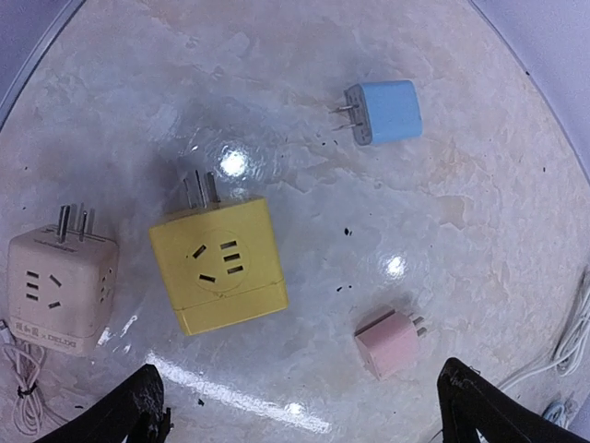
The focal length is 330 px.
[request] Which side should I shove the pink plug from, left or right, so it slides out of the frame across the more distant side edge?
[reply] Right.
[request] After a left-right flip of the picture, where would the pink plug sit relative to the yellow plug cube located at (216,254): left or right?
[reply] Left.
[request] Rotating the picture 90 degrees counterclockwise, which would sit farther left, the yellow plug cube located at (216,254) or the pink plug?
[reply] The yellow plug cube.
